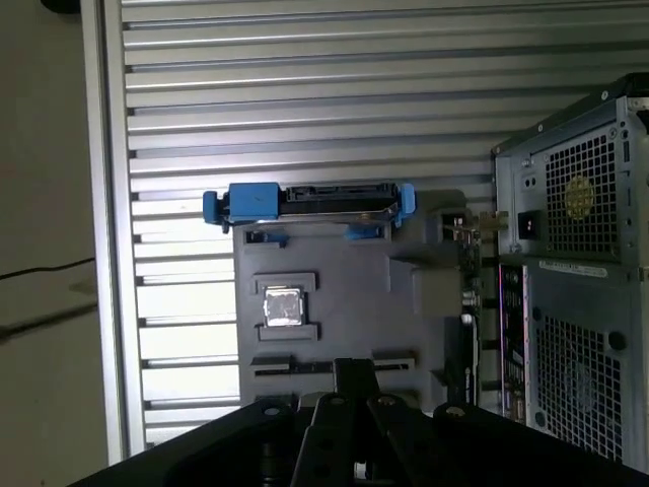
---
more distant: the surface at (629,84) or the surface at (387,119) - the surface at (387,119)
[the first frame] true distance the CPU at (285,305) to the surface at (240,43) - 0.248 m
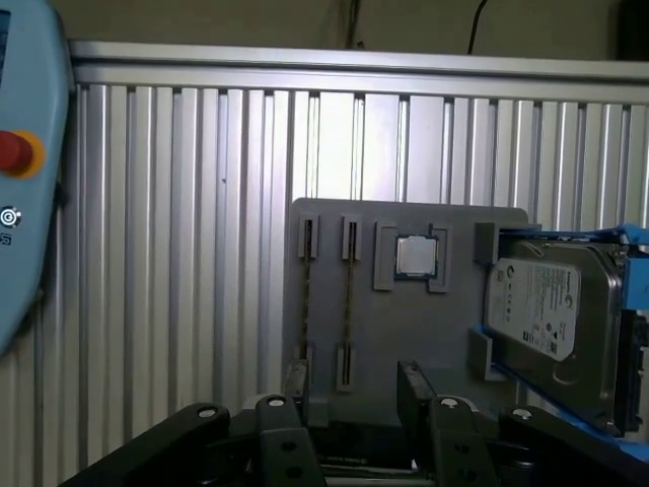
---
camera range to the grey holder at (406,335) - 0.350 m
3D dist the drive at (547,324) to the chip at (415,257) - 0.112 m
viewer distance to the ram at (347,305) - 0.346 m
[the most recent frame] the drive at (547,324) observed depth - 0.256 m
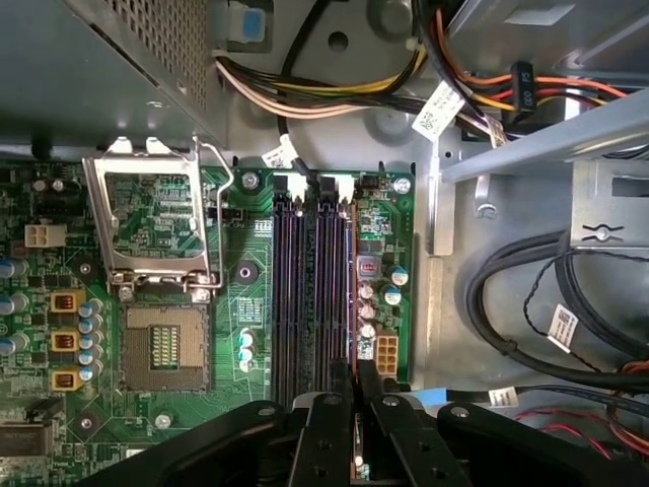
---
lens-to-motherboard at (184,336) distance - 0.190 m
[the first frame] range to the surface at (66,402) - 1.164 m
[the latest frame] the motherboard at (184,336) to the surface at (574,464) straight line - 0.161 m
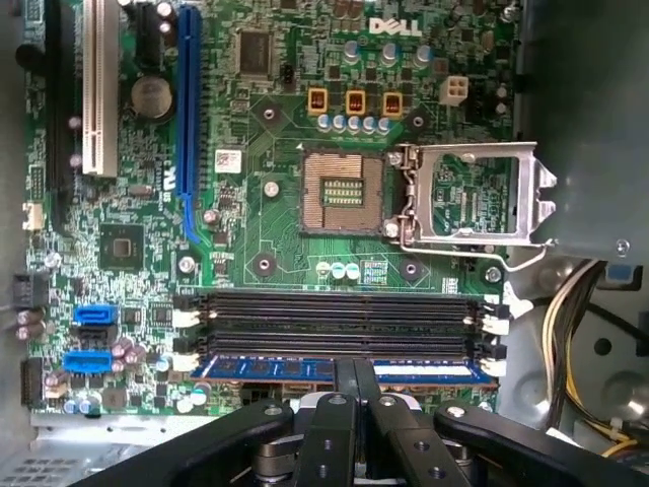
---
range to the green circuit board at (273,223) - 0.203 m
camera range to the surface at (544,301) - 0.213 m
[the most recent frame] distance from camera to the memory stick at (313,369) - 0.187 m
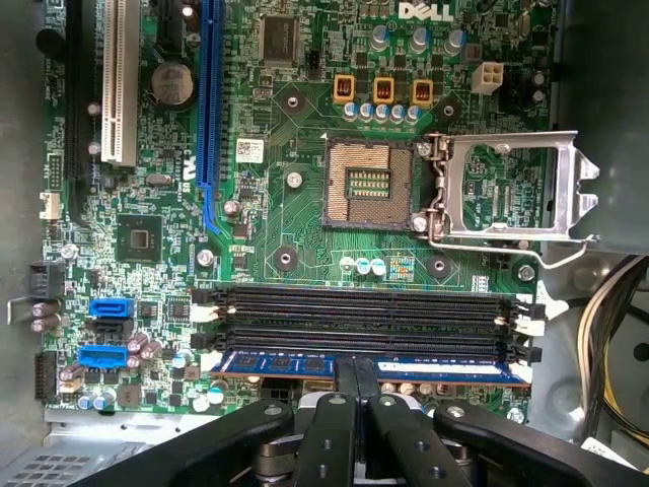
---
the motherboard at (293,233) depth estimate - 0.195 m
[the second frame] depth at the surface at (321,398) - 0.351 m
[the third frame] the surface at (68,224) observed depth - 0.186 m
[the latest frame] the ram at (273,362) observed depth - 0.185 m
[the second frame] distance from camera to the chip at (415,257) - 0.336 m
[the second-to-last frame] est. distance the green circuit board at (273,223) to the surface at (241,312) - 0.047 m
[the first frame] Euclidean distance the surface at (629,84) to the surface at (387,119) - 0.199 m
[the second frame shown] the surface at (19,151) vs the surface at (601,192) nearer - the surface at (19,151)
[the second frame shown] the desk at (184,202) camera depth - 0.350 m
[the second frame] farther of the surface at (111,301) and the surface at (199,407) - the surface at (111,301)
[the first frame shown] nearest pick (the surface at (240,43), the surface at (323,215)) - the surface at (323,215)
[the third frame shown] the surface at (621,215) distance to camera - 0.155 m
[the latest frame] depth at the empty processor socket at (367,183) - 0.193 m
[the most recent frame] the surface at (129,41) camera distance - 0.180 m
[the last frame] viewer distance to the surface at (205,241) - 0.196 m
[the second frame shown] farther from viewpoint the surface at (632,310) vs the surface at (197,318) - the surface at (197,318)
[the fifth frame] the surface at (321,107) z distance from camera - 0.192 m
